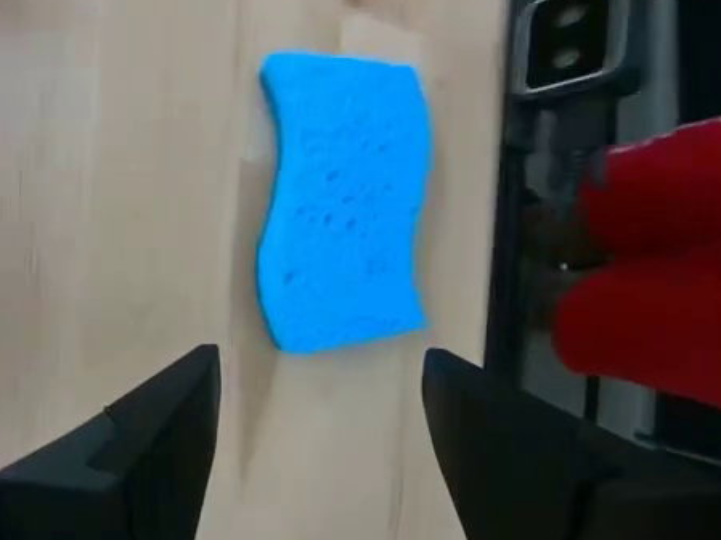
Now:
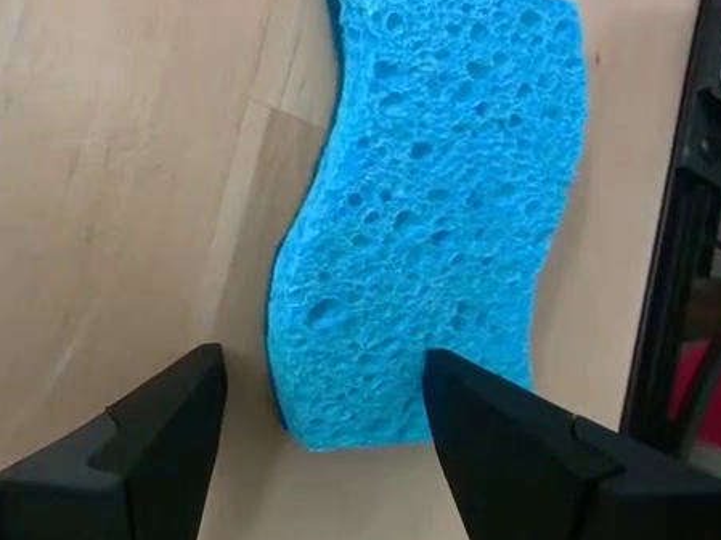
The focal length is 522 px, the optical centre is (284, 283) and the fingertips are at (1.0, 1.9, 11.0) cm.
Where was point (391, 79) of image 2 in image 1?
[311, 136]
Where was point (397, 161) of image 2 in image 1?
[320, 184]
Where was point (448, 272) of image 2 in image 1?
[360, 243]
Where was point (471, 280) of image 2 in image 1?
[374, 245]
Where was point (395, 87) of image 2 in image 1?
[314, 141]
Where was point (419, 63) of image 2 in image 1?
[325, 123]
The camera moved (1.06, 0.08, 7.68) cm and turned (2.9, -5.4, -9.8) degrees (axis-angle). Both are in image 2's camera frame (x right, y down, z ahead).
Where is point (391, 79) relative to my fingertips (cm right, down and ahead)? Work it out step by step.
Same point in image 1: (311, 136)
Lens distortion: small
Corrected for the turn = (311, 136) rotated by (-2.9, 5.4, 9.8) degrees = (382, 173)
Parallax in y = 173 - 79 = 94 px
Pixels from centre = 173 - 283 = -110 px
Depth = (focal length × move down - pixels from centre × move ahead) / parallax = (522 × 0.08 - (-110) × 7.68) / 94 = (41.76 - (-844.8)) / 94 = 886.56 / 94 = 9.4 cm
Right of the camera = (x - centre x) × depth / focal length = (391 - 284) × 9.4 / 522 = 1.9 cm
Down from the camera = (y - centre y) × depth / focal length = (79 - 283) × 9.4 / 522 = -3.7 cm
Offset = (right, down, depth) - fingertips = (1.9, -3.7, 9.4) - (1.0, 1.9, 11.0) = (0.9, -5.6, -1.6) cm
Between the fingers? no
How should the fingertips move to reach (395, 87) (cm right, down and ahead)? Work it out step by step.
Same point in image 1: (314, 141)
Lens distortion: small
Corrected for the turn = (314, 141) rotated by (-2.9, 5.4, 9.8) degrees = (384, 179)
Parallax in y = 179 - 87 = 92 px
Pixels from centre = 179 - 283 = -104 px
Depth = (focal length × move down - pixels from centre × move ahead) / parallax = (522 × 0.08 - (-104) × 7.68) / 92 = (41.76 - (-798.72)) / 92 = 840.48 / 92 = 9.1 cm
Right of the camera = (x - centre x) × depth / focal length = (395 - 284) × 9.1 / 522 = 1.9 cm
Down from the camera = (y - centre y) × depth / focal length = (87 - 283) × 9.1 / 522 = -3.4 cm
Offset = (right, down, depth) - fingertips = (1.9, -3.4, 9.1) - (1.0, 1.9, 11.0) = (0.9, -5.3, -1.9) cm
Between the fingers? no
